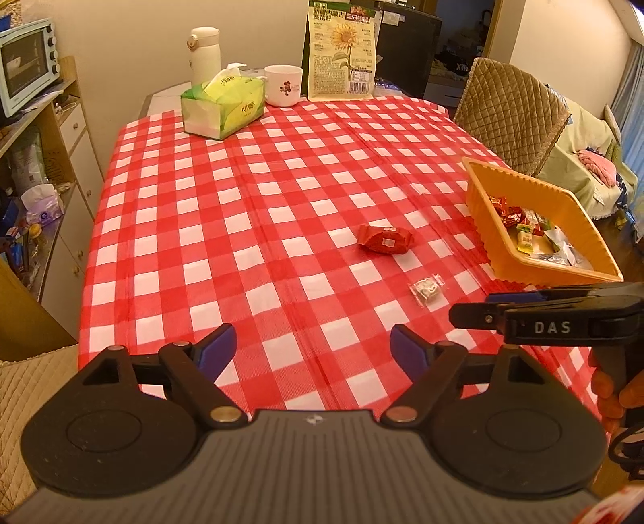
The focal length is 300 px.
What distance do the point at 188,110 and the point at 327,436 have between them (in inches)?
21.57

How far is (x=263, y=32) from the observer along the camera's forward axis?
1.01 m

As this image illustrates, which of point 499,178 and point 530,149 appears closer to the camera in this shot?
point 499,178

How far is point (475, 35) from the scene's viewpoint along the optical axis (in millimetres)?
2903

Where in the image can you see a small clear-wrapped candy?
(428, 288)

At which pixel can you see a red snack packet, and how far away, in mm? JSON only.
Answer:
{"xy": [385, 239], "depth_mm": 319}

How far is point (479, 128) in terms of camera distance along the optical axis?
3.132ft

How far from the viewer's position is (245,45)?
1.04m

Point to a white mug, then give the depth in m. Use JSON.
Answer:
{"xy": [284, 85], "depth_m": 0.554}

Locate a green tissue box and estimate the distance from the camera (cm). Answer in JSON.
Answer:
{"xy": [223, 107], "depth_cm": 43.6}

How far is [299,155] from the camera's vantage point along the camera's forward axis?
18.15 inches

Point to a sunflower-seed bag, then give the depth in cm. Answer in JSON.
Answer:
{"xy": [342, 50], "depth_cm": 60.6}

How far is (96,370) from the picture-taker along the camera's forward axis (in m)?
0.07

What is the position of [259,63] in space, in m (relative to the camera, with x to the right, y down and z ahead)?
(-0.243, -0.848, 1.122)

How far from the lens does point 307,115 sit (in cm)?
57.4

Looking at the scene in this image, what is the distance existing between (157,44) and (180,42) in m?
0.10

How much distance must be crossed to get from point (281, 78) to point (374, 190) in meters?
0.34

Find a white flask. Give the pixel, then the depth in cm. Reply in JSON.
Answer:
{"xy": [204, 55], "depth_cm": 47.7}

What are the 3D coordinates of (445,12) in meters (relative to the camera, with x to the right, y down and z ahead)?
(1.586, -2.921, 2.461)

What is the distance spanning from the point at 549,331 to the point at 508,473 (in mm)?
132

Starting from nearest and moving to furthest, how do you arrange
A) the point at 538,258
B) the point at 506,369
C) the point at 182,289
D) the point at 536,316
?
1. the point at 506,369
2. the point at 536,316
3. the point at 182,289
4. the point at 538,258

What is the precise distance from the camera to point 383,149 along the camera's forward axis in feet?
1.64

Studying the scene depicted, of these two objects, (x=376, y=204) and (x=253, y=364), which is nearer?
(x=253, y=364)
